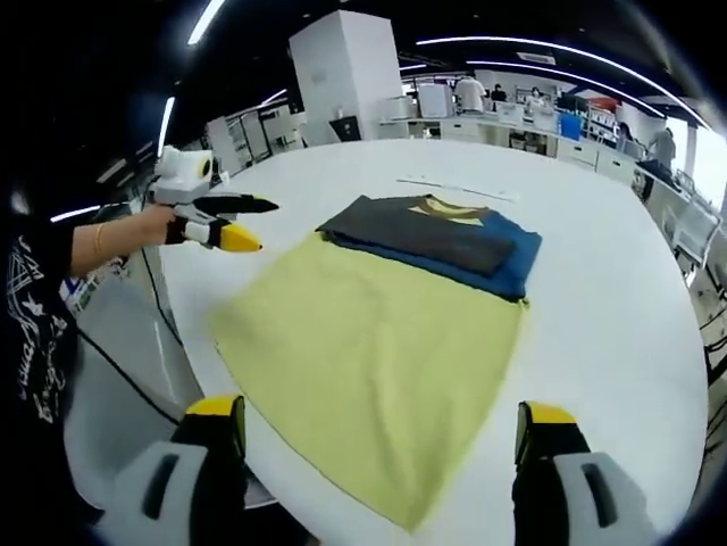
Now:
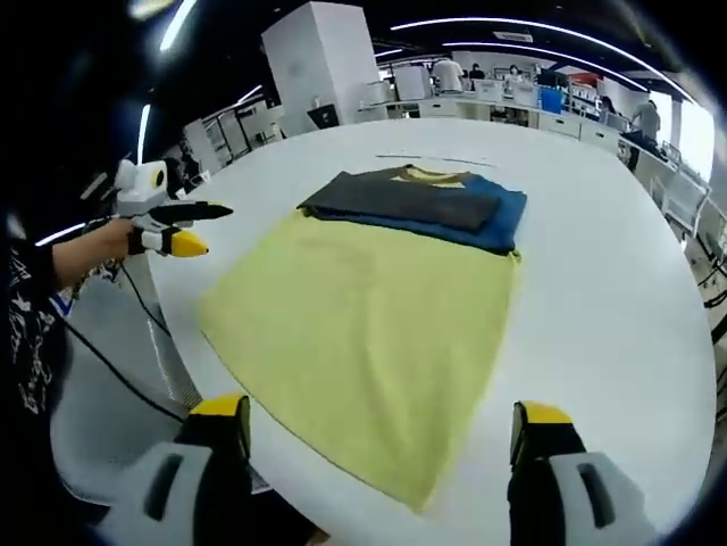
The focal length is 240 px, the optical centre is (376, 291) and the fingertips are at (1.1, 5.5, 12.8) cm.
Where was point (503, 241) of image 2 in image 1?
[515, 288]
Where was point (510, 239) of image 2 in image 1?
[521, 286]
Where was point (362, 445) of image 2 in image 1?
[362, 468]
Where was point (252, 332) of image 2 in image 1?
[265, 355]
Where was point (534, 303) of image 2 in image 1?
[537, 352]
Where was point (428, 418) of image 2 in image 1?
[427, 450]
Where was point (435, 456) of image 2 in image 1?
[431, 484]
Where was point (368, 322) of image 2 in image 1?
[378, 359]
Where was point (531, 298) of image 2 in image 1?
[534, 347]
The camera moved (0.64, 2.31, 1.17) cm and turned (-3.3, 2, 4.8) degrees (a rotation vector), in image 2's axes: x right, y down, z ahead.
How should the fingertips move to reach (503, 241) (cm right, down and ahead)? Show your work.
Match in image 1: (515, 288)
Lens distortion: too large to triangulate
Estimated depth ≈ 22.7 cm
Right of the camera ≈ 13.6 cm
Down from the camera ≈ -5.4 cm
From the fingertips = (right, down, depth) - fingertips = (13.6, -5.4, 22.7) - (1.1, 5.5, 12.8) = (12.5, -10.9, 9.9) cm
Between the fingers? no
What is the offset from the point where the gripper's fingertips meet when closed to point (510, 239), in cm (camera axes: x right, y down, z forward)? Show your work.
Match in image 1: (521, 286)
Lens distortion: too large to triangulate
Estimated depth ≈ 22.5 cm
Right of the camera ≈ 14.4 cm
Down from the camera ≈ -5.6 cm
From the fingertips = (right, down, depth) - fingertips = (14.4, -5.6, 22.5) - (1.1, 5.5, 12.8) = (13.3, -11.1, 9.7) cm
Between the fingers? no
